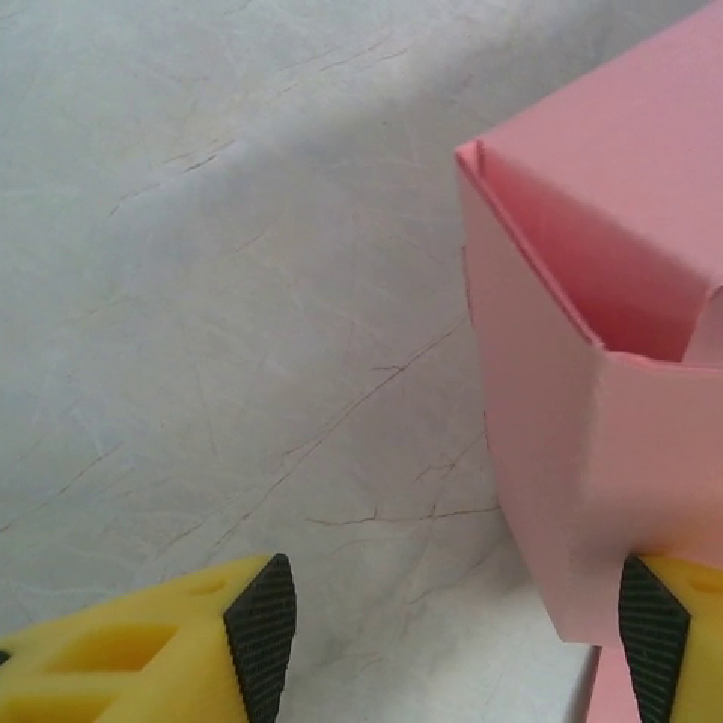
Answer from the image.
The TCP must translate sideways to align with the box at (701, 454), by 30 mm to the right.
